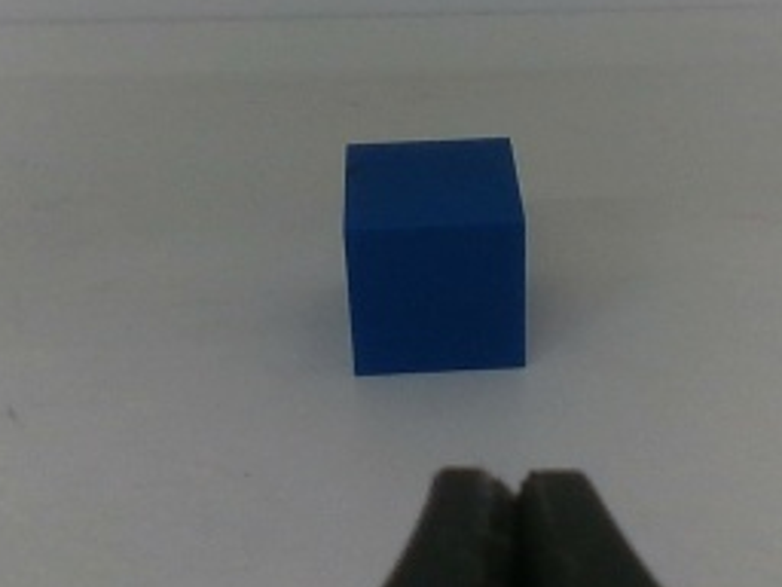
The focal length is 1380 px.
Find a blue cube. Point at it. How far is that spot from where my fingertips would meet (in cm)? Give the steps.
Where the fingertips would meet: pixel (504, 575), depth ≈ 11.9 cm
Blue cube: pixel (435, 261), depth ≈ 38.4 cm
Forward = object depth − fingertip depth = 38.4 − 11.9 = 26.5 cm
Right of the fingertips ≈ -0.3 cm
Down from the fingertips ≈ -1.6 cm
Straight-line distance = √(forward² + right² + down²) = √(26.5² + (-0.3)² + (-1.6)²) = 26.5 cm
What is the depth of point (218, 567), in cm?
33.9
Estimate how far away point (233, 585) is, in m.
0.334
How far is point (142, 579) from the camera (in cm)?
33.7
